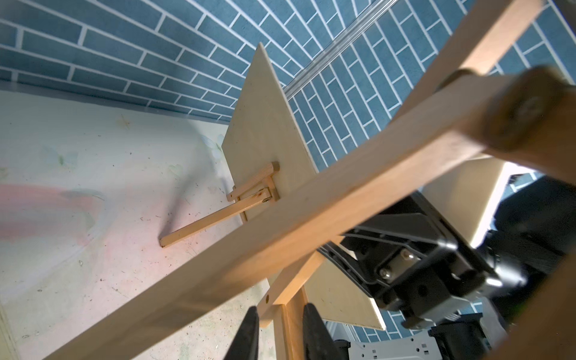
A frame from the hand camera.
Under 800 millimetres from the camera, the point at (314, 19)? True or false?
True.

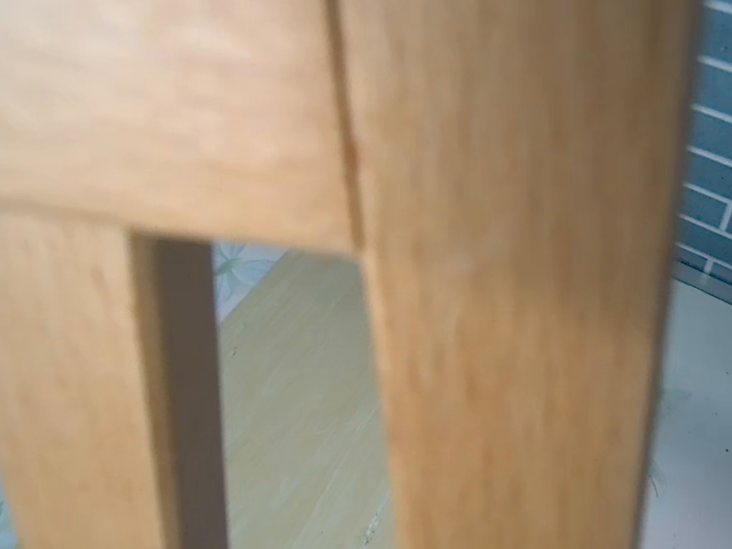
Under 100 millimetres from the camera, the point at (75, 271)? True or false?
True.

